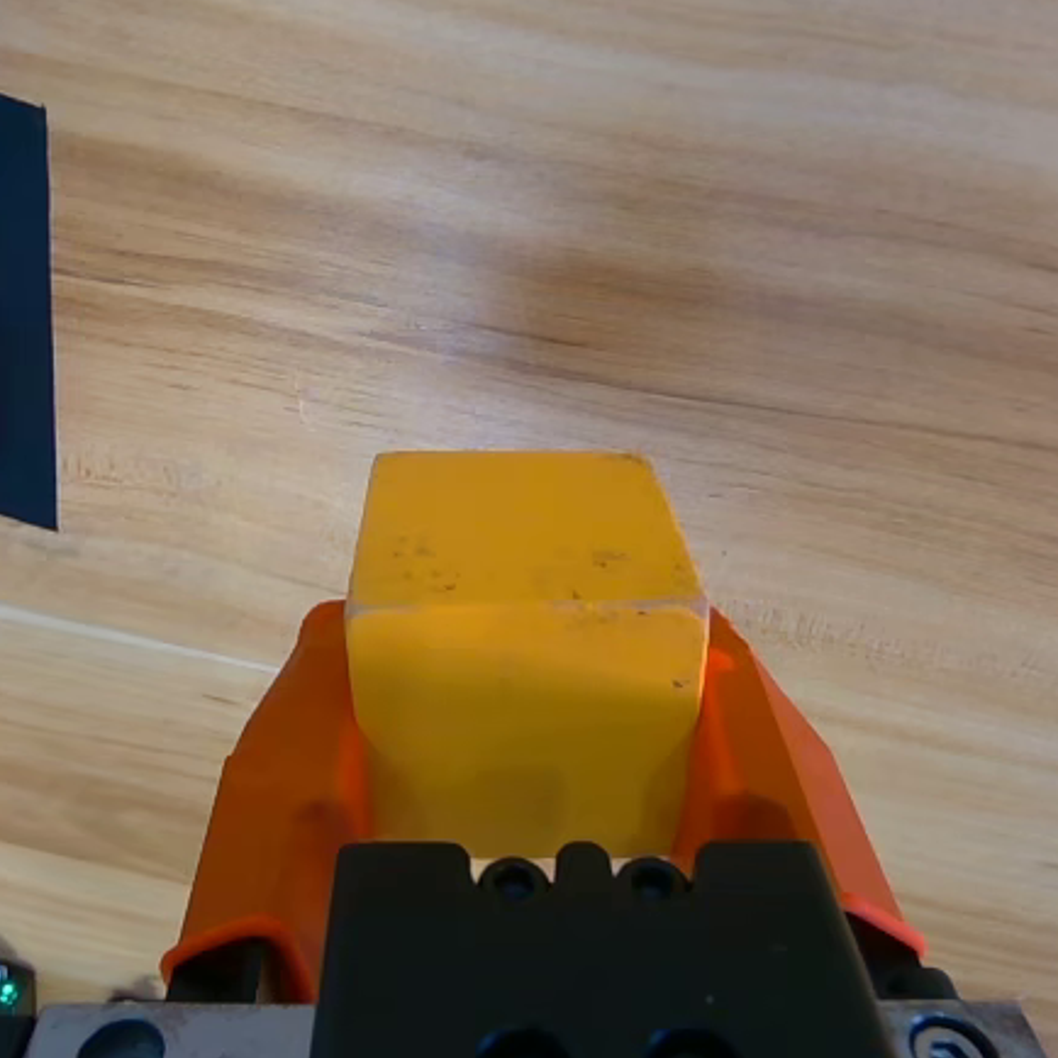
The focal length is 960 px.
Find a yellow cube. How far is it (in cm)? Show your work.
Pixel: (527, 615)
Edge pixels: (349, 654), (703, 654)
Size in pixels = 703 - 349 = 354 px
Actual size ~ 4.1 cm
Distance = focal length * actual size / size in pixels = 960 * 4.1 / 354 = 11.1 cm
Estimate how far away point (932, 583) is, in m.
0.226
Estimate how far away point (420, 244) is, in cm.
20.5
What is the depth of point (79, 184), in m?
0.208
